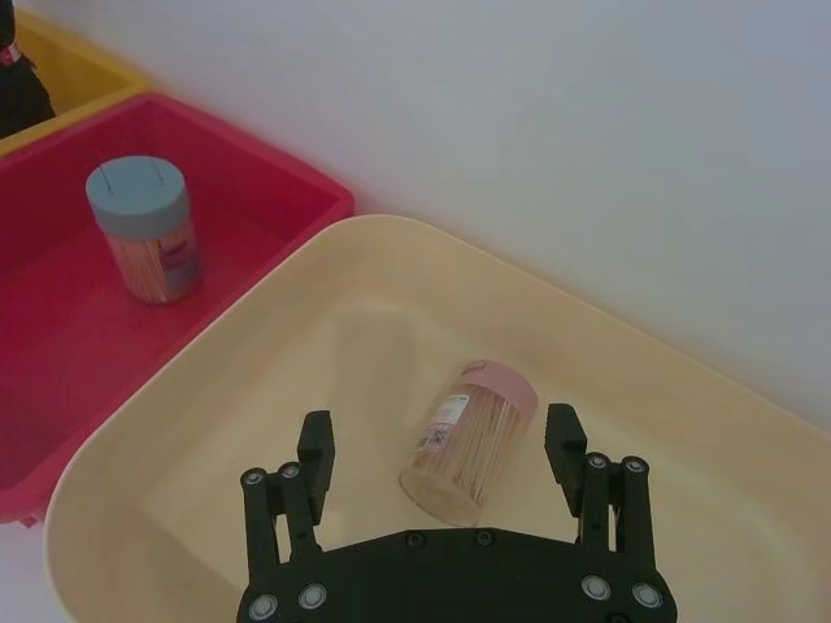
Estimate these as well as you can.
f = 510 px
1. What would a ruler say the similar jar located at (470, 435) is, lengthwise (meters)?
The physical length of the similar jar located at (470, 435) comes to roughly 0.090 m.
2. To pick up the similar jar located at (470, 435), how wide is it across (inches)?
To grasp the similar jar located at (470, 435), the gripper must open about 1.8 in.
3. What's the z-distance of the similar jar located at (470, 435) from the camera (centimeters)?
The distance between the lens and the similar jar located at (470, 435) is 26.3 cm.
